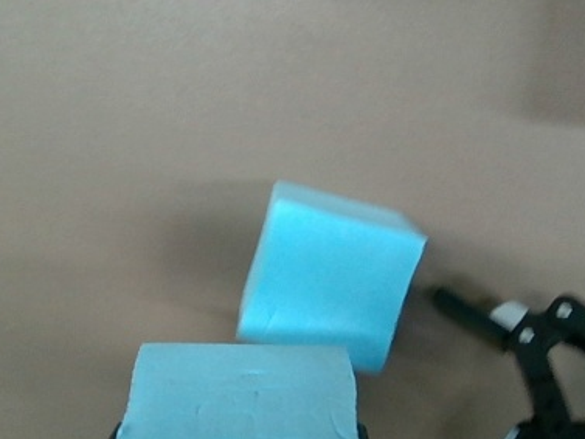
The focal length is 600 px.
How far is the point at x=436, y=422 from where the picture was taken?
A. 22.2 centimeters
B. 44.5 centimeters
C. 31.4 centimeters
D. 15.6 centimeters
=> C. 31.4 centimeters
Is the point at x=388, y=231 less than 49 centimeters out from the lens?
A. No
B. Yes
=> B. Yes
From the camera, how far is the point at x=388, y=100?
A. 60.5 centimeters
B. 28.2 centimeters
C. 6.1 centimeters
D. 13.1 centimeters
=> B. 28.2 centimeters
